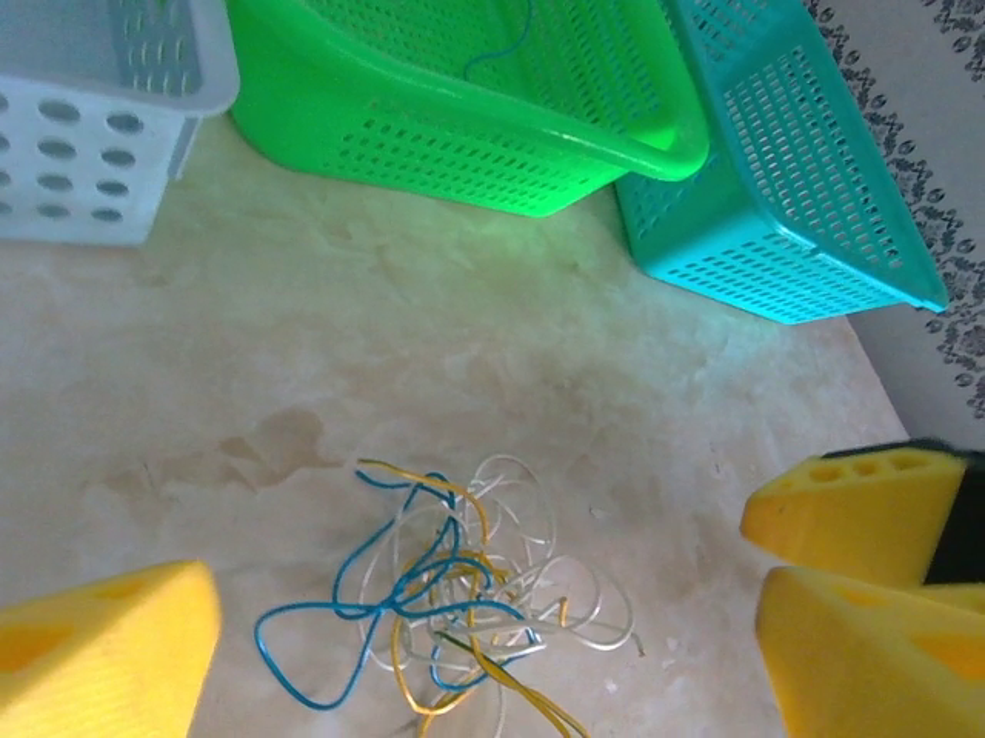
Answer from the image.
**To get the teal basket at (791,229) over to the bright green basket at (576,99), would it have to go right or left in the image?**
left

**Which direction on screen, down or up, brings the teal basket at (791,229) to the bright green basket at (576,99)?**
up

